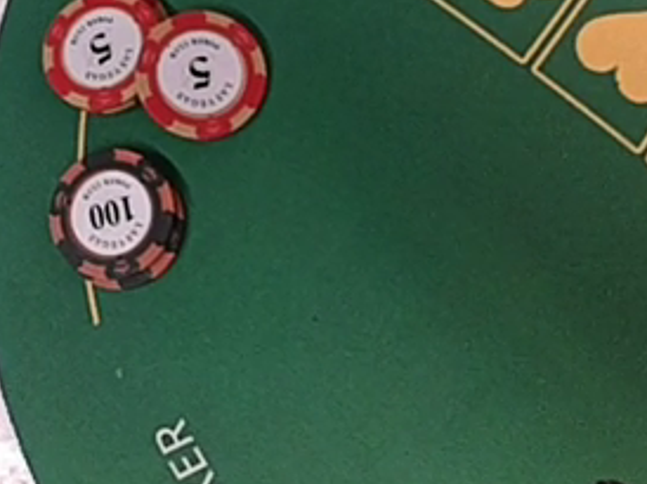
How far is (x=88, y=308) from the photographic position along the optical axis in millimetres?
243

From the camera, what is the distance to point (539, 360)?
23.3 centimetres

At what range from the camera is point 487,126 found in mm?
242

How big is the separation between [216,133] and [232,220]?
0.088ft

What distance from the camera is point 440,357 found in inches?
9.27

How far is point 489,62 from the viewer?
24.4cm

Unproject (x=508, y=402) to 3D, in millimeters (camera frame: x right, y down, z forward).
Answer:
(54, 47, 233)

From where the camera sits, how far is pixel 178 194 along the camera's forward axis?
0.242 meters

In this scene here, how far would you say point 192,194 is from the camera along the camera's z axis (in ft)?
0.804

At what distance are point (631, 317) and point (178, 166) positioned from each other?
0.476ft

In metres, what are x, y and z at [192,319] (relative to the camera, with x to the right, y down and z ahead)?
(-0.039, 0.024, 0.241)

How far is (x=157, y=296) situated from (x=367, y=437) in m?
0.076

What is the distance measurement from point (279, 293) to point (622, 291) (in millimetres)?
102

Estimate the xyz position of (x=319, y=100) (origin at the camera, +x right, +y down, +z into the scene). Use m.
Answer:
(-0.001, -0.043, 0.246)

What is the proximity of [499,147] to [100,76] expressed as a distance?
0.124m

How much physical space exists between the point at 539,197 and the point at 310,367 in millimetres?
84

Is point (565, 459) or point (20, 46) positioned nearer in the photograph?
point (565, 459)

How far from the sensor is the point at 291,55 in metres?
0.248

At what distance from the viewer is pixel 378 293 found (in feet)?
0.782
